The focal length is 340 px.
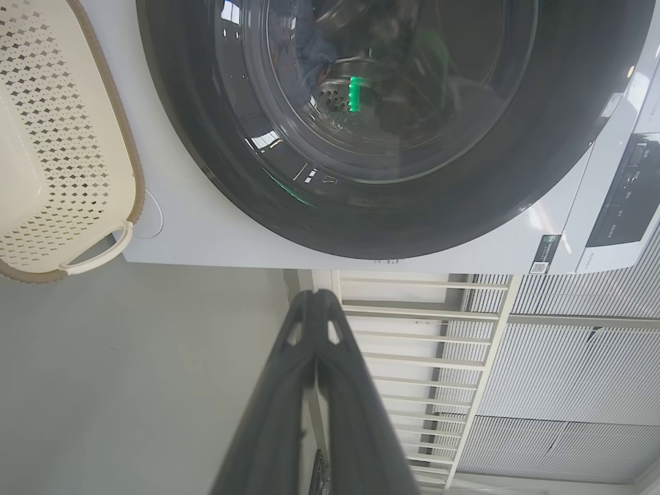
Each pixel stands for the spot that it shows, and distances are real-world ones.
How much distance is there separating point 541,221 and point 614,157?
100mm

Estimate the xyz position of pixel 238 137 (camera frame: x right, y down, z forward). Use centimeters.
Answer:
(-10.4, -12.4, 37.7)

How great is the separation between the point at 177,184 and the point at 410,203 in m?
0.316

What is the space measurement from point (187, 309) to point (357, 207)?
22.69 inches

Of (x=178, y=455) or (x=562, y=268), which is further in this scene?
(x=178, y=455)

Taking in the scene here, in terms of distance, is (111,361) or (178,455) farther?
(178,455)

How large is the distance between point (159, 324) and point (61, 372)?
228 millimetres

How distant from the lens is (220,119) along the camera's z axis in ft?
1.202

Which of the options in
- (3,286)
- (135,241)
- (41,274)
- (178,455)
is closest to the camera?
(41,274)

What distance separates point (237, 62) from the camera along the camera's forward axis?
0.367m

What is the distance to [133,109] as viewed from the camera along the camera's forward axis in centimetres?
40.9

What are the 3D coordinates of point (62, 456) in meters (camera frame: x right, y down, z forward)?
(-0.387, 0.303, 0.465)

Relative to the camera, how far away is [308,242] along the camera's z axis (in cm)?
43.0

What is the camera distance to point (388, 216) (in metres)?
0.404

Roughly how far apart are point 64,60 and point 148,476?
2.402 feet

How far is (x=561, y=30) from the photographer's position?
291 mm

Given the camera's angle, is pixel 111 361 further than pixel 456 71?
Yes

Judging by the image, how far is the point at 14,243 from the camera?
14.53 inches

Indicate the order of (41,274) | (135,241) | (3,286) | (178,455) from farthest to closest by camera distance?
(178,455), (135,241), (3,286), (41,274)

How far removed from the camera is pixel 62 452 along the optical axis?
46.7 centimetres

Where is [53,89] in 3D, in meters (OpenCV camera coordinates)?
(-0.334, -0.191, 0.383)

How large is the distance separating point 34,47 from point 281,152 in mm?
306

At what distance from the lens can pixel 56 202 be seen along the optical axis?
43.8 cm
